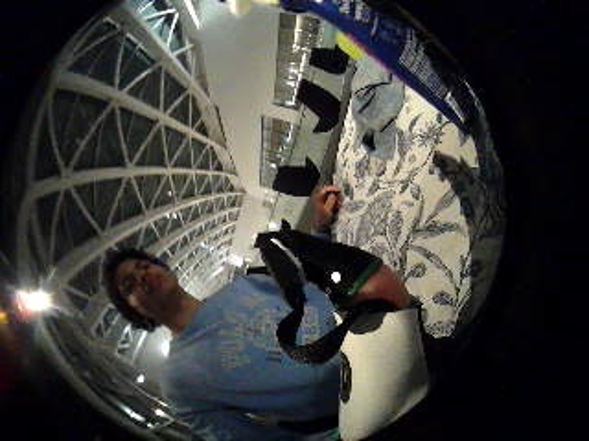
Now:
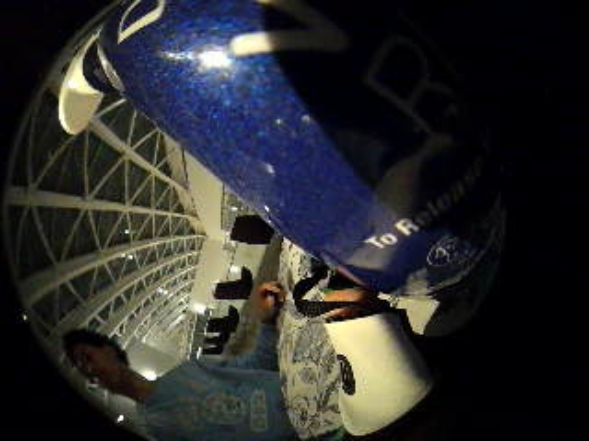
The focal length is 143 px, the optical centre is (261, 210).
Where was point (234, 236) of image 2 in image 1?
[276, 186]
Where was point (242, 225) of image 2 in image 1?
[284, 176]
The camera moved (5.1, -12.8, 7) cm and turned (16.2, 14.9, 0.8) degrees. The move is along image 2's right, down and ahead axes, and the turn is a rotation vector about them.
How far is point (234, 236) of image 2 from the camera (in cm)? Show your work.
In image 1: (276, 186)
Lens distortion: small
Corrected for the turn = (276, 186) rotated by (-16.2, -14.9, -0.8) degrees = (238, 227)
Shift in y = 227 - 236 = -9 px, too small to triangulate
Estimated depth ≈ 210.8 cm
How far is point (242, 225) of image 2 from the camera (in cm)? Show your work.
In image 1: (284, 176)
Lens distortion: small
Corrected for the turn = (284, 176) rotated by (-16.2, -14.9, -0.8) degrees = (246, 217)
Shift in y = 217 - 225 = -8 px, too small to triangulate
Estimated depth ≈ 215.0 cm
